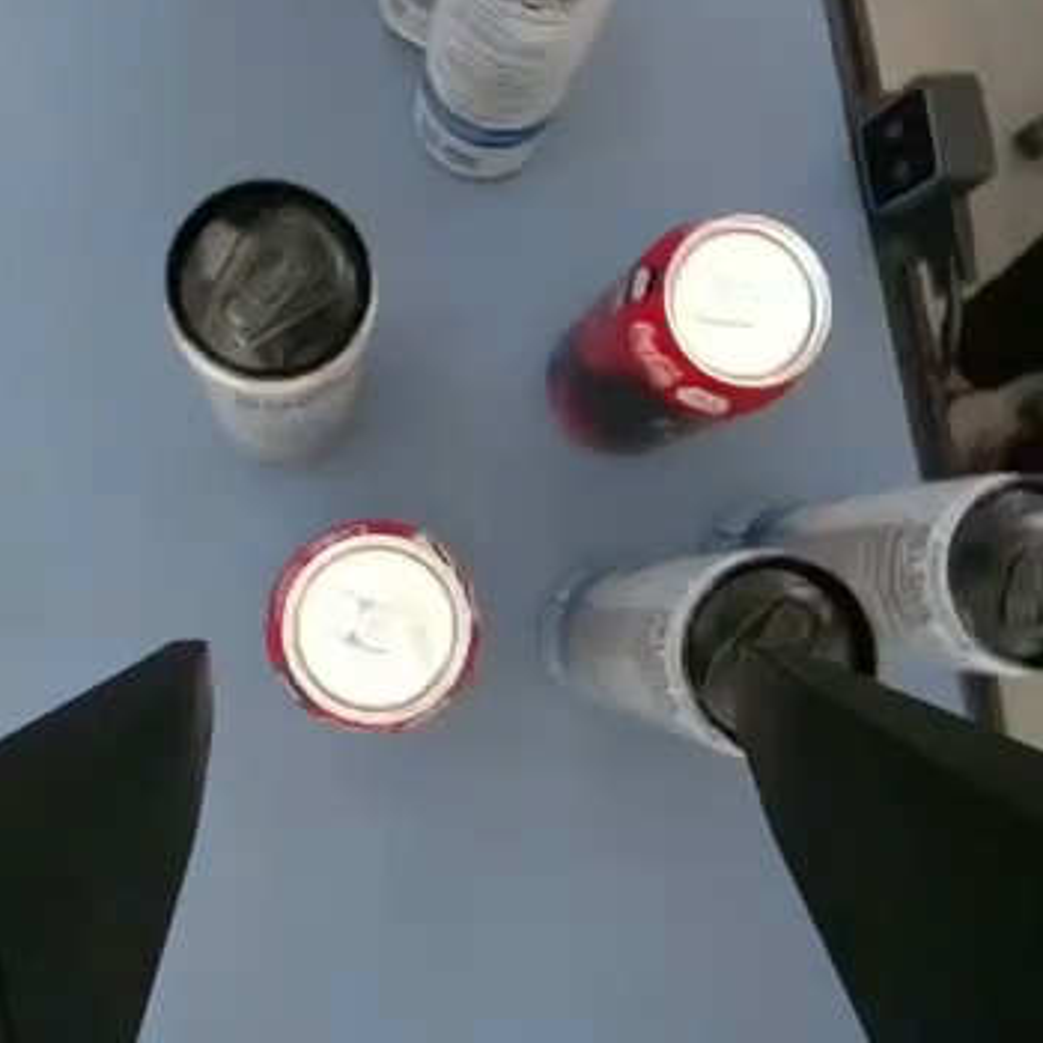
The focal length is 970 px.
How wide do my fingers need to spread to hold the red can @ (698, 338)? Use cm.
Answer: About 5.9 cm
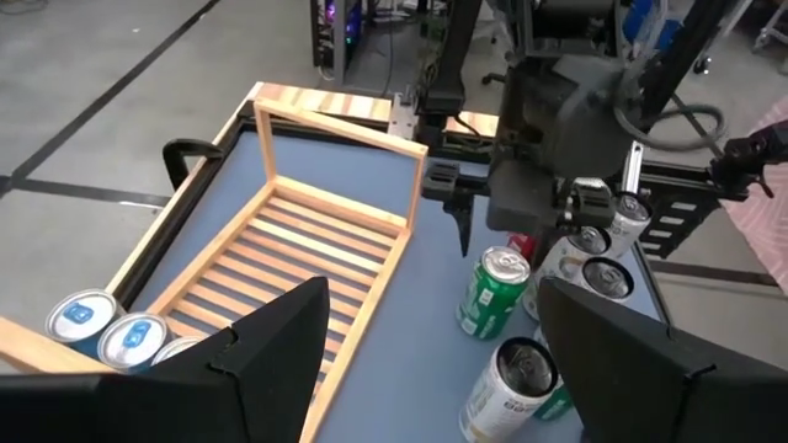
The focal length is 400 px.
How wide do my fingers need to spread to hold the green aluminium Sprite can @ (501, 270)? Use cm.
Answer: About 5.6 cm
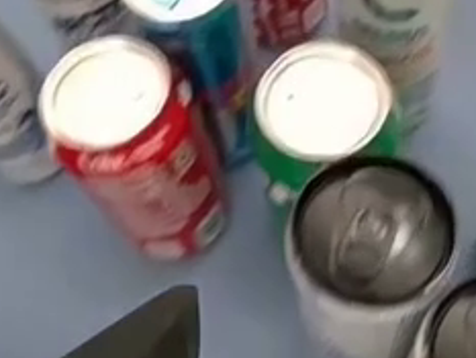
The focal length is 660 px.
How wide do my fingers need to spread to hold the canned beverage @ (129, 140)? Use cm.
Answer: About 6.0 cm
